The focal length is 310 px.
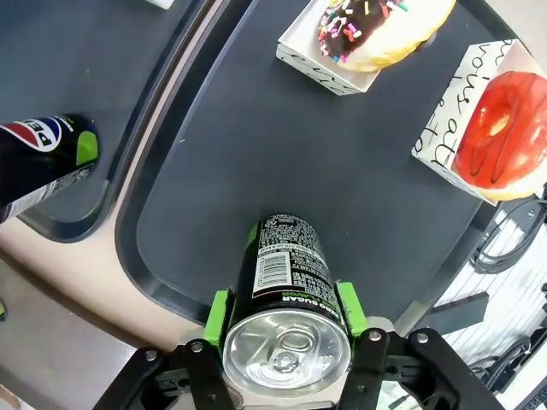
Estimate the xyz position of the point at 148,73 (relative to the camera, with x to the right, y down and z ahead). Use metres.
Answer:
(-0.085, -0.093, 0.186)

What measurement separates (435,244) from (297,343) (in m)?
0.181

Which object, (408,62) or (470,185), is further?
(408,62)

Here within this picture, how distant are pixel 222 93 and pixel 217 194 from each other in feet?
0.229

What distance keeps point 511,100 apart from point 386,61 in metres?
0.094

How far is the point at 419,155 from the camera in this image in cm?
20.1

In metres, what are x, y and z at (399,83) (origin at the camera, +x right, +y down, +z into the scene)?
(0.088, -0.088, 0.192)

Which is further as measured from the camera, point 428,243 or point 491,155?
point 428,243

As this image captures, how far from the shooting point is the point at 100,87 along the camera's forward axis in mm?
186

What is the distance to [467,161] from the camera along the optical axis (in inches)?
6.22

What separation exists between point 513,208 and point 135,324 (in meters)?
0.523

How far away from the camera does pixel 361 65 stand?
0.417 feet

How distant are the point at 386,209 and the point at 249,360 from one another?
0.523 ft

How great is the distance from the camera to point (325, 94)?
0.638 feet

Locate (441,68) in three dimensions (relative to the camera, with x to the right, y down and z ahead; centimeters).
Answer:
(12.4, -10.3, 18.8)

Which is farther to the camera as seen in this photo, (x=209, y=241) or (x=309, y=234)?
(x=209, y=241)

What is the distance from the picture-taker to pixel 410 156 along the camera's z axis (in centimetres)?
21.0

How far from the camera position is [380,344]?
0.308 ft

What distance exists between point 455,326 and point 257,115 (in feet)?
1.577

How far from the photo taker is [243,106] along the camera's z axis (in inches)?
7.72

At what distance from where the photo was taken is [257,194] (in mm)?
216

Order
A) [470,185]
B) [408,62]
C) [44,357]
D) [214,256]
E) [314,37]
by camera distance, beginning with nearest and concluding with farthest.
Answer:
[314,37] → [470,185] → [408,62] → [214,256] → [44,357]

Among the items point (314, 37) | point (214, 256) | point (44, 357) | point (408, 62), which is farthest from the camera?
point (44, 357)
